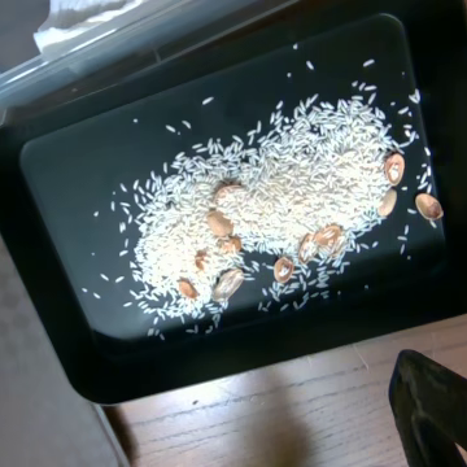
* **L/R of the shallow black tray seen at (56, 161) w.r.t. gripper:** left
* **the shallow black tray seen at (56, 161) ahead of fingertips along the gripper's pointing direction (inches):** 8
